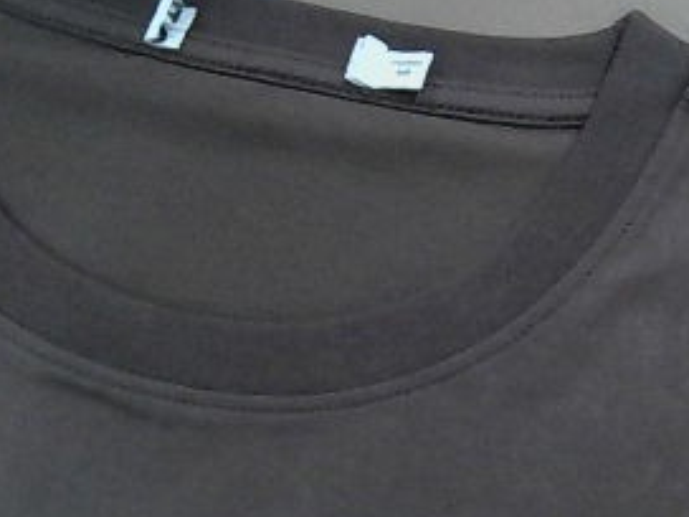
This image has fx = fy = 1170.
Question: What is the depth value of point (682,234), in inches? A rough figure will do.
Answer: The depth is 10 inches.

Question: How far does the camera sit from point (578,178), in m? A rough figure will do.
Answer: Depth: 0.27 meters.

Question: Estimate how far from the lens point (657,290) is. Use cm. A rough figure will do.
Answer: I'd say 26 centimeters.

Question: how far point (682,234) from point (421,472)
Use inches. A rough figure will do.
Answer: roughly 3 inches

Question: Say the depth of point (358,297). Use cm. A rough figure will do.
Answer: Close to 26 centimeters.

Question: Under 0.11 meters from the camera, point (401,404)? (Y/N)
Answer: N

